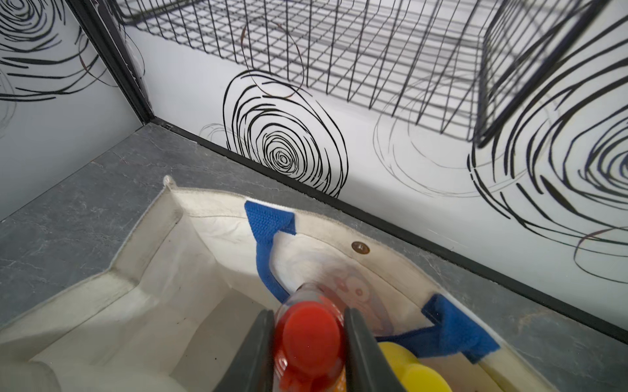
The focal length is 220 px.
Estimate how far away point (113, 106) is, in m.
0.551
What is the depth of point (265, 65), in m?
0.376
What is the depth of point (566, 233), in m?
0.311
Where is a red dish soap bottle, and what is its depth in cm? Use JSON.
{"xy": [308, 345], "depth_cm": 7.8}
